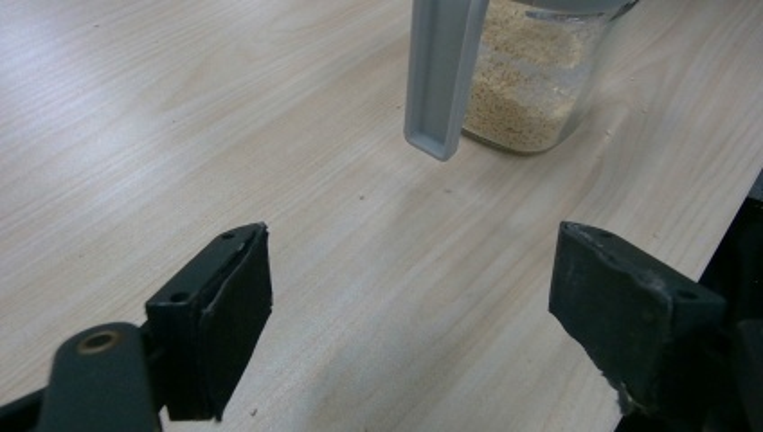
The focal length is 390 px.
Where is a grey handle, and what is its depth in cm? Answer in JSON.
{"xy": [447, 27], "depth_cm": 11.9}
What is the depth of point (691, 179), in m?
0.17
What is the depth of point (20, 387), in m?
0.13
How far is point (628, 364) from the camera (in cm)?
7.1
